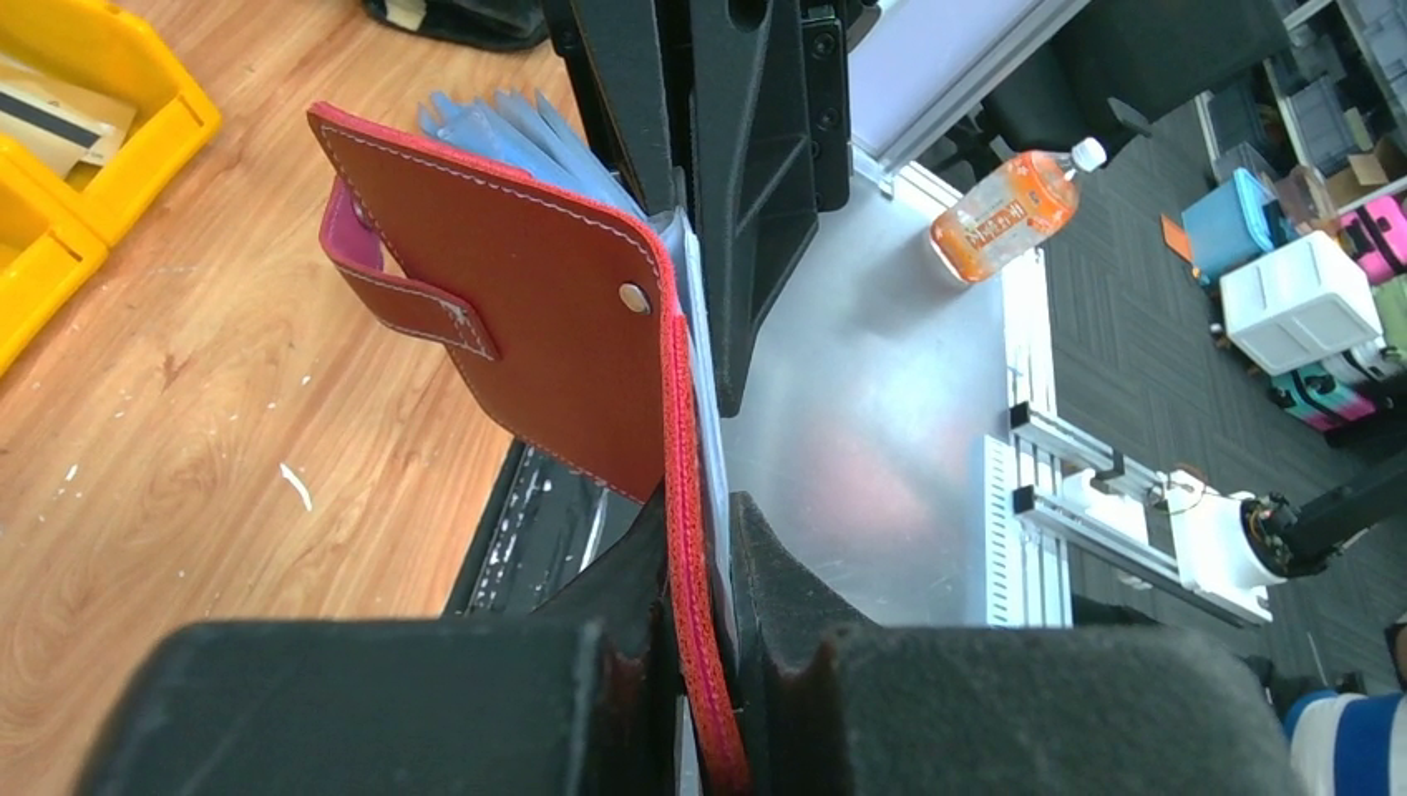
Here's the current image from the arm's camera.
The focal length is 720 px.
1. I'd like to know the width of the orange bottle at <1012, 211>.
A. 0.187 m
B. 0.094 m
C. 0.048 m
B.
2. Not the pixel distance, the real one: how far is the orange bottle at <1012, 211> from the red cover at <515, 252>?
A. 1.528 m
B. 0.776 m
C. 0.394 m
B.
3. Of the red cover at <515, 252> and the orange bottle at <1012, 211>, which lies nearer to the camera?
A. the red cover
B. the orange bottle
A.
